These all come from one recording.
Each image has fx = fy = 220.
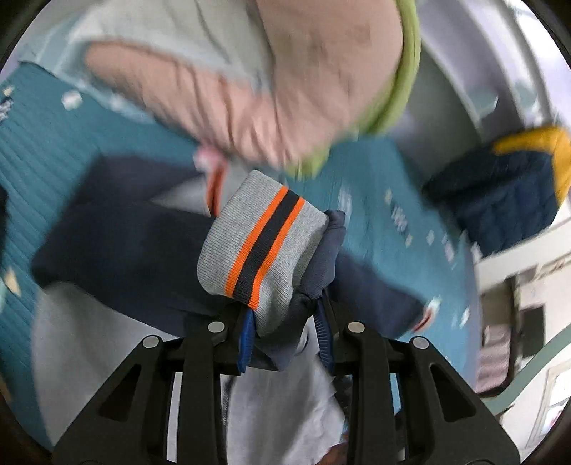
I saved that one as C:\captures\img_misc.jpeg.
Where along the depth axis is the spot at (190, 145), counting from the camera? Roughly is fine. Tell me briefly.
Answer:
The spot at (190, 145) sits about 30 cm away.
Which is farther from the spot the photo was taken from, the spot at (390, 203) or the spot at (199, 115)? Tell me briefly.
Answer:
The spot at (390, 203) sits farther back.
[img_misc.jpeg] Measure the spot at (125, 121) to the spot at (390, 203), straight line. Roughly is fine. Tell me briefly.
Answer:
About 65 cm, straight-line.
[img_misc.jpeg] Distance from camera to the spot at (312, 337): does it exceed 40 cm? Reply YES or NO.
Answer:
NO
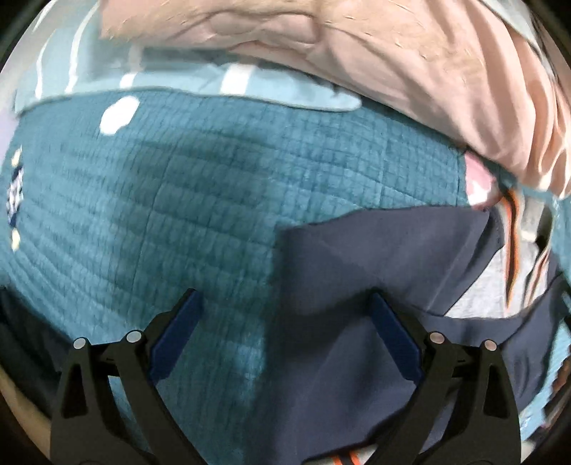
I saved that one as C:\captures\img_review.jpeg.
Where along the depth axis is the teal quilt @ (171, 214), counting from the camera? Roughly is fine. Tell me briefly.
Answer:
Somewhere near 12 cm.
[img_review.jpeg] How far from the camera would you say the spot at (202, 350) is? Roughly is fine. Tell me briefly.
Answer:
It's 11 cm away.
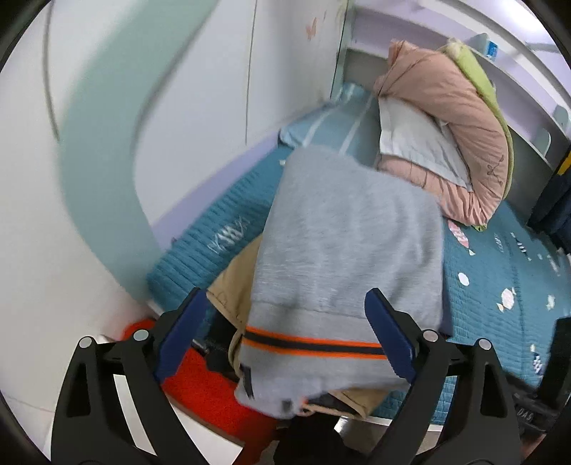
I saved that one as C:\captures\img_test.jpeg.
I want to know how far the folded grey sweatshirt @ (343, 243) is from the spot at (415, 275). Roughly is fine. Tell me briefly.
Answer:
The distance is about 9 cm.
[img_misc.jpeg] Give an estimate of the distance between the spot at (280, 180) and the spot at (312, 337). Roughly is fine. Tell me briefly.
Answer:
About 26 cm apart.
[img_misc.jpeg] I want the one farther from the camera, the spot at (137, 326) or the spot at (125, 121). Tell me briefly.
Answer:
the spot at (125, 121)
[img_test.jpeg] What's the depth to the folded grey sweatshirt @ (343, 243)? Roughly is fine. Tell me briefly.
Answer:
It's 22 cm away.
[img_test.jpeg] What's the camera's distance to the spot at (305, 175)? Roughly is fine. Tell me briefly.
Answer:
Estimated at 24 cm.
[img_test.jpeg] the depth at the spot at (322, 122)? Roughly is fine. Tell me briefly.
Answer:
60 cm or so.
